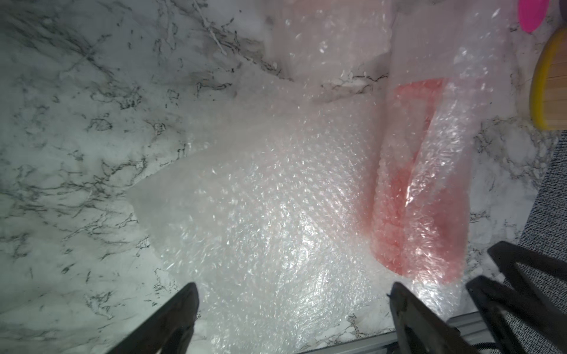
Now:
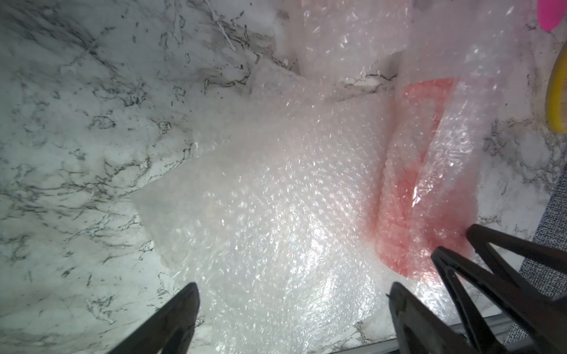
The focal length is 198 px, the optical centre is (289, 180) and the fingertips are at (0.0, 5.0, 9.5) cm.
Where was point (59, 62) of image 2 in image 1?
[58, 68]
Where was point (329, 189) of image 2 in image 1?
[318, 187]
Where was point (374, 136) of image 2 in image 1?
[360, 136]
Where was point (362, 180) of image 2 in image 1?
[350, 178]
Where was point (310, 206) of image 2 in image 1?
[300, 203]
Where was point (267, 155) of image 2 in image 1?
[256, 154]
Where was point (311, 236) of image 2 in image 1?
[302, 232]
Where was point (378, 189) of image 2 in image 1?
[369, 188]
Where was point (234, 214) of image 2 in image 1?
[225, 210]
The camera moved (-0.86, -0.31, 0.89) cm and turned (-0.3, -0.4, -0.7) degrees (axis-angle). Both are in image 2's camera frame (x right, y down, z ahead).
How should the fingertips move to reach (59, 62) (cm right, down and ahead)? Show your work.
Same point in image 1: (58, 68)
Lens distortion: small
Corrected for the turn = (58, 68) rotated by (0.3, 0.4, 0.7) degrees = (62, 65)
Parallax in x = 62 − 59 = 3 px, too small to triangulate
Depth by eye ≈ 13.0 cm
Right of the camera ≈ -15.1 cm
Down from the camera ≈ -7.3 cm
Offset = (right, down, depth) − fingertips = (-15.1, -7.3, 13.0) − (0.0, 5.0, 9.5) = (-15.1, -12.3, 3.5) cm
Would the fingertips close on that exact spot? no
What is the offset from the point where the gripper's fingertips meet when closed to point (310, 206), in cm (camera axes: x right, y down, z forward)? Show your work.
Same point in image 1: (300, 203)
Lens distortion: small
Corrected for the turn = (300, 203) rotated by (0.3, 0.4, 0.7) degrees = (301, 202)
Parallax in x = 301 − 310 = -9 px, too small to triangulate
Depth by eye ≈ 20.7 cm
Right of the camera ≈ 2.2 cm
Down from the camera ≈ 2.5 cm
Offset = (right, down, depth) − fingertips = (2.2, 2.5, 20.7) − (0.0, 5.0, 9.5) = (2.2, -2.5, 11.2) cm
Would the fingertips close on that exact spot? no
